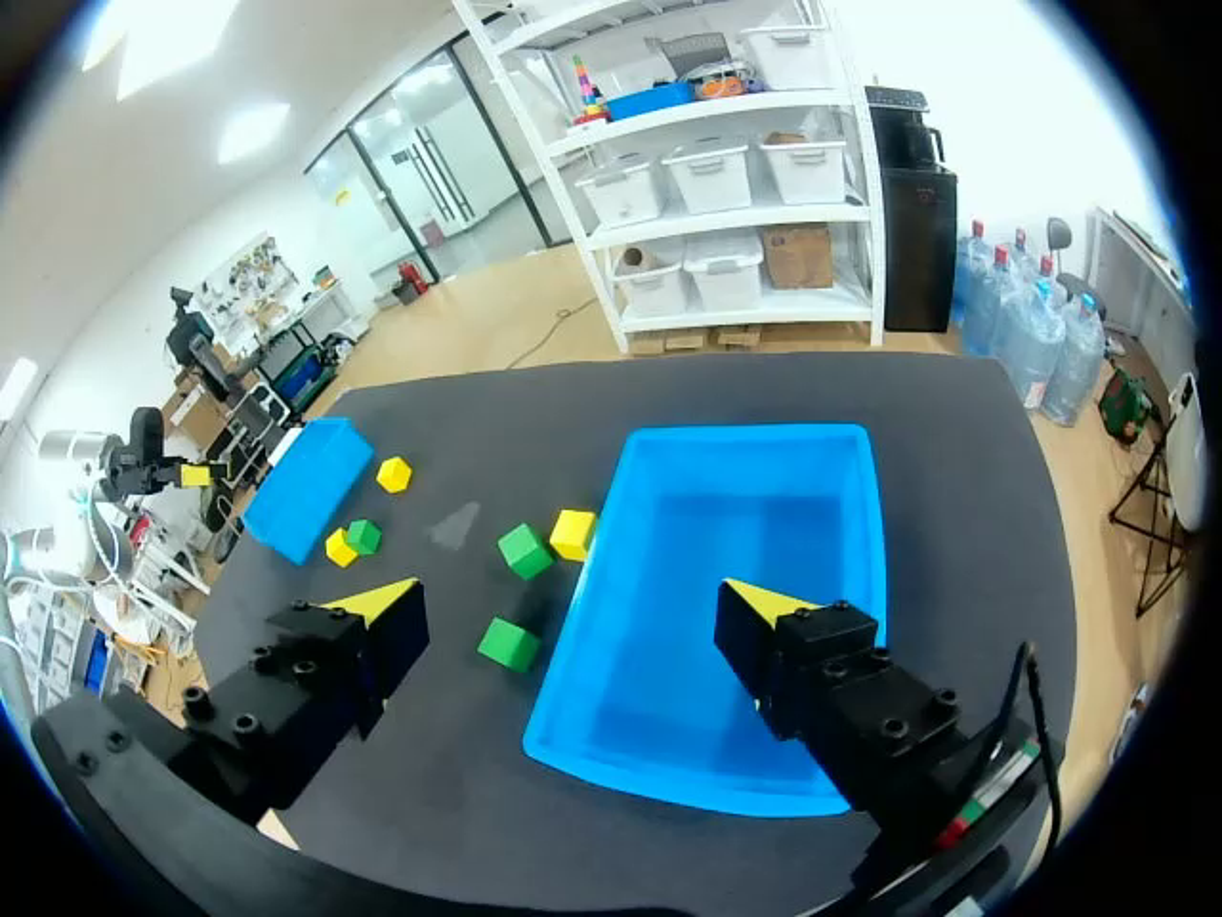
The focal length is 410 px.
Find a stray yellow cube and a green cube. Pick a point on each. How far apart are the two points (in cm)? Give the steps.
Stray yellow cube: at (396, 472), depth ≈ 46.9 cm
Green cube: at (524, 549), depth ≈ 31.6 cm
Offset in the image plane ≈ 19.6 cm
Depth offset = 46.9 - 31.6 = 15.3 cm
Total distance = √(offset in the image plane² + depth offset²) = √(19.6² + 15.3²) = 24.9 cm
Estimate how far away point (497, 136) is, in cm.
257.5
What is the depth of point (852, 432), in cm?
21.6
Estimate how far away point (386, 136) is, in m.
2.697
